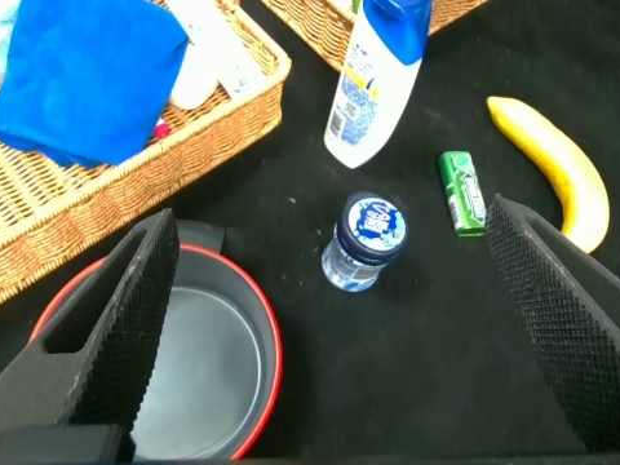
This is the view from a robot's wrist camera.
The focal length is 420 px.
Input: Say how far the spot at [229, 140] is from the spot at [217, 433].
[A] 43.5 cm [B] 23.1 cm
Output: B
Input: what depth is the spot at [115, 27] at
[A] 17.5 cm [B] 33.9 cm
Output: B
Input: What is the depth value of the spot at [579, 177]?
[A] 39.4 cm [B] 21.0 cm [C] 5.9 cm [D] 11.2 cm
Output: A
